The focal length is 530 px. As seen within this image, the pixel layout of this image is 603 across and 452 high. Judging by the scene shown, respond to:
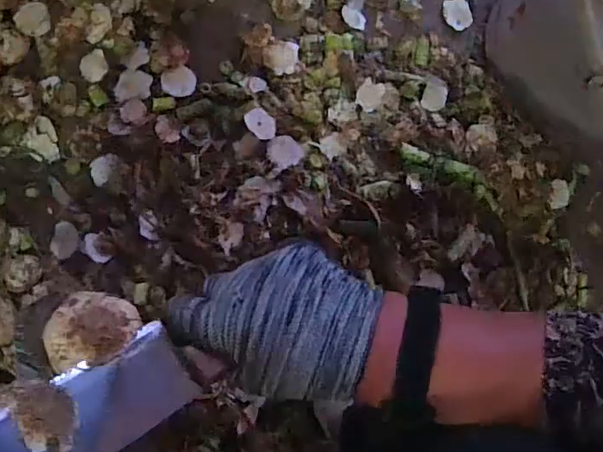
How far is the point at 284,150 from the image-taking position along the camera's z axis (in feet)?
1.807

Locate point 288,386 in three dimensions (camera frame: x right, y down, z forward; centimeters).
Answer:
(-0.5, 9.3, 30.0)

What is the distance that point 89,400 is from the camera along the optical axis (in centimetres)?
25.3

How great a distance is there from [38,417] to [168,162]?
0.361 meters

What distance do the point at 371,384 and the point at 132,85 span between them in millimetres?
404

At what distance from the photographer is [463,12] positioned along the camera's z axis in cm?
62.5

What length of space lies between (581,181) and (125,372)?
2.189ft

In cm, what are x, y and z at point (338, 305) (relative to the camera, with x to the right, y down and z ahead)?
(2.3, 4.6, 31.0)

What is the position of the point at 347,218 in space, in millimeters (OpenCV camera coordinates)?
(49, -8, 553)

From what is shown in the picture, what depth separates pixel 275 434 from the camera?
1.906 ft

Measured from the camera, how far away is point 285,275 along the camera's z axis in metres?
0.304

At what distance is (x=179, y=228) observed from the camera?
52.4cm

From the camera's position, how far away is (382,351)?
0.995ft

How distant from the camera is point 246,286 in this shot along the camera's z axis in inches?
11.64

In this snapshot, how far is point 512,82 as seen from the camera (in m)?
0.578
